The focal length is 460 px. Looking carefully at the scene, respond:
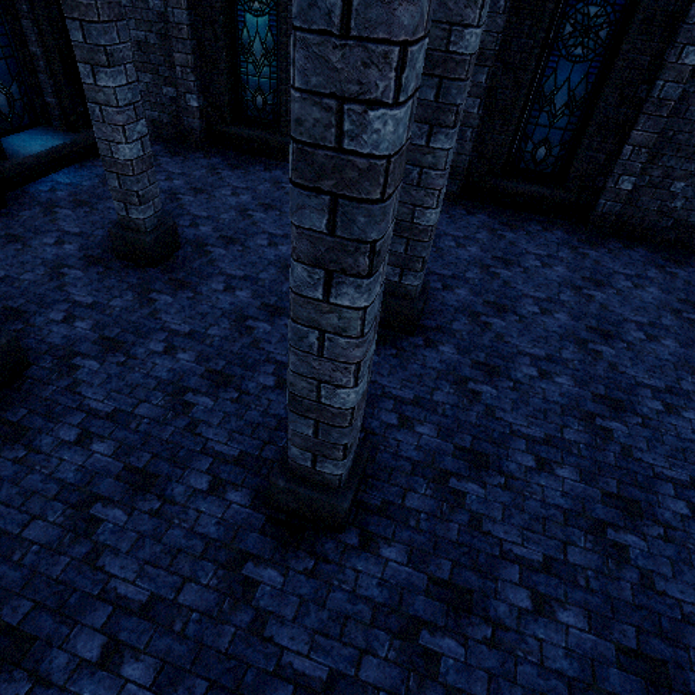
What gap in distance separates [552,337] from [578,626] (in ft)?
12.9

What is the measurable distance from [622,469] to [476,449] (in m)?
1.56

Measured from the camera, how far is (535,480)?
15.3ft

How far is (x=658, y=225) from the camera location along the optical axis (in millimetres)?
9056

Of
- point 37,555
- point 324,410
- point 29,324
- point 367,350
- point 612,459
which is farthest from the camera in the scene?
point 29,324

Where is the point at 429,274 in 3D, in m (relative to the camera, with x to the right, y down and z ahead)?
(1.32, -1.17, 7.59)

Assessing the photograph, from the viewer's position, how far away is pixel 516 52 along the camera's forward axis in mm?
8354

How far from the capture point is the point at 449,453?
4.82 metres

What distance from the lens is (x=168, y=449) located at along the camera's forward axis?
14.8ft

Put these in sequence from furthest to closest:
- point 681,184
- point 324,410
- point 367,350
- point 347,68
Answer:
1. point 681,184
2. point 324,410
3. point 367,350
4. point 347,68

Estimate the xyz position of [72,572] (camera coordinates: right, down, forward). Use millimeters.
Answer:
(-2218, 1815, 3526)

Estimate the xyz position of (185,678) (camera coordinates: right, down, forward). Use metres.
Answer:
(-1.14, 2.34, 3.06)

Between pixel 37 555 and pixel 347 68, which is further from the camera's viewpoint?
pixel 37 555

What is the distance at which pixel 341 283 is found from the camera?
2511mm

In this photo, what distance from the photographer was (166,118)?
1084cm

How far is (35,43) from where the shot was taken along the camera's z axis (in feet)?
27.1

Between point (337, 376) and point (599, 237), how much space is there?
838cm

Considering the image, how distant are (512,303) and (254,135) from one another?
6.95 metres

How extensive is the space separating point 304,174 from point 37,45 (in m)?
9.20

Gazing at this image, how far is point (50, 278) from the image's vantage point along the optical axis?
21.4ft

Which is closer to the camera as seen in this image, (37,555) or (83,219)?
(37,555)

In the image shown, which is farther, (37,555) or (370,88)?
(37,555)

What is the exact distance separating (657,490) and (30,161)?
35.1 ft
